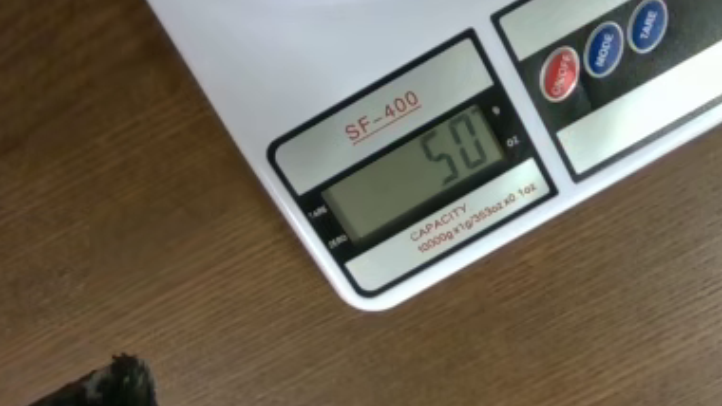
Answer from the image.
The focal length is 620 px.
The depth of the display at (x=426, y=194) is 7.2in.
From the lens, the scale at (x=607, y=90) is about 6.7in away.
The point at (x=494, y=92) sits 6.8in from the camera.
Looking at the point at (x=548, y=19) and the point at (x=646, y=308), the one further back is the point at (x=646, y=308).
